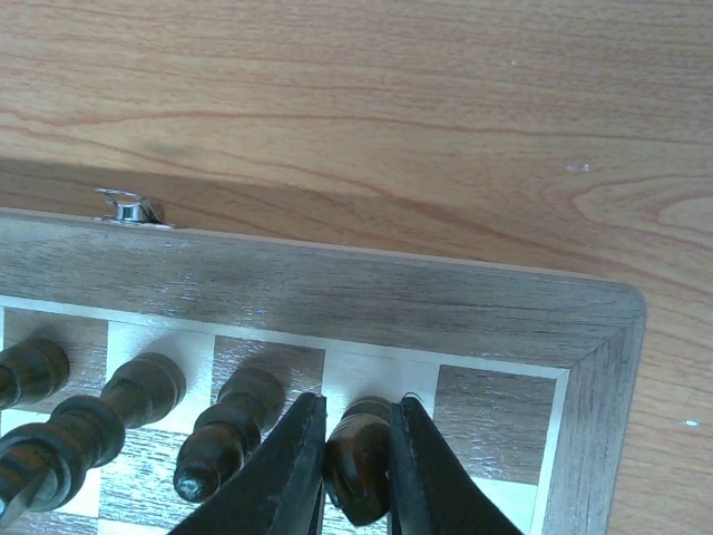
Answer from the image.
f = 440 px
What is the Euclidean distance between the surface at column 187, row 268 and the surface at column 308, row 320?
Approx. 3.5 centimetres
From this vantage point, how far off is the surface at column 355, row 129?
Approx. 13.5 centimetres
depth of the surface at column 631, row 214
Approx. 13.3 centimetres
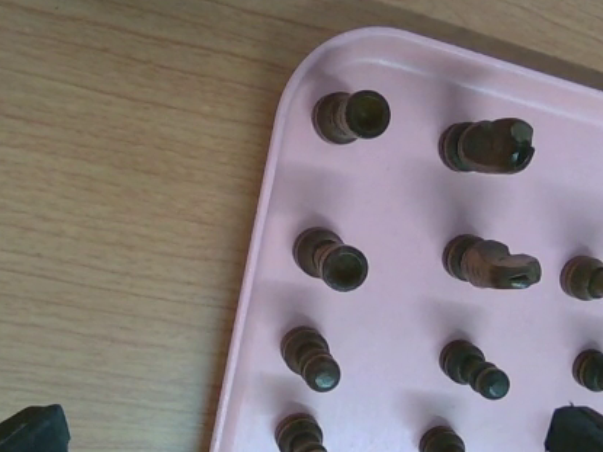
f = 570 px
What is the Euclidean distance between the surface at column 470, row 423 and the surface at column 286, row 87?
Approx. 14.3 centimetres
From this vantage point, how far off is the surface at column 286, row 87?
Approx. 17.1 centimetres
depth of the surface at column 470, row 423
Approx. 21.6 centimetres
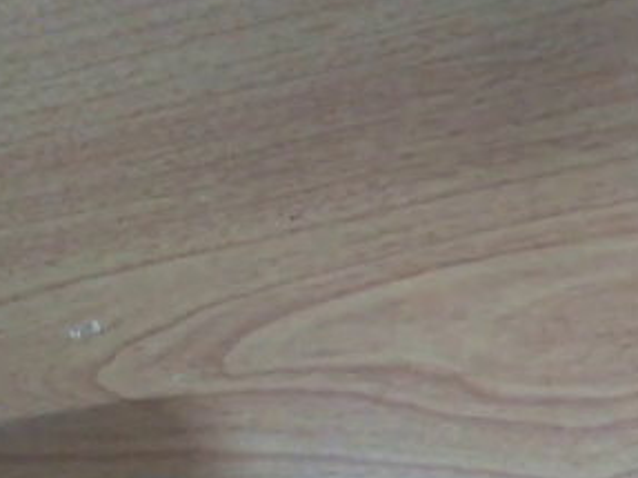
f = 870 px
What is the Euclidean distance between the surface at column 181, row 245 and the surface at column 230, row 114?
Approx. 2.7 centimetres
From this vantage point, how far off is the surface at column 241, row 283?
Approx. 17.1 centimetres
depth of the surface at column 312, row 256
Approx. 16.8 centimetres
